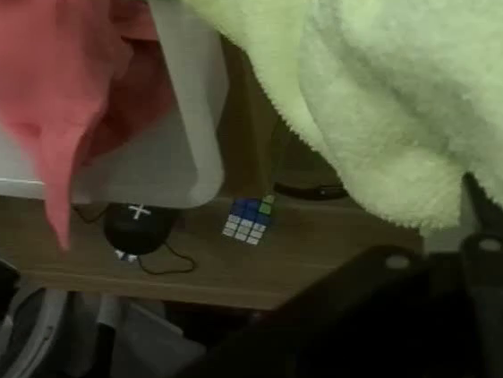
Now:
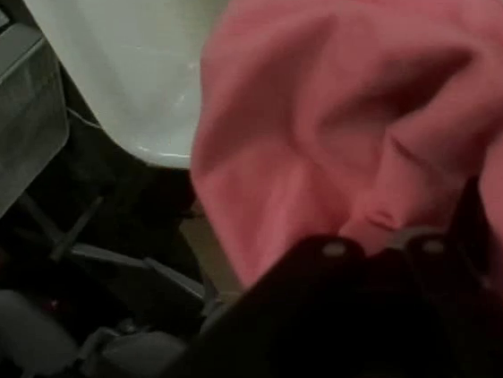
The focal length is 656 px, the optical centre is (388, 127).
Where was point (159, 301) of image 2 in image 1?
out of view
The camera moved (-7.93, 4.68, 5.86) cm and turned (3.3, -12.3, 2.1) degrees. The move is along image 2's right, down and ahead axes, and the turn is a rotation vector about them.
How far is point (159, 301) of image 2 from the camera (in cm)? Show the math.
Same point in image 1: out of view, so can't triangulate
Estimated depth ≈ 293.6 cm
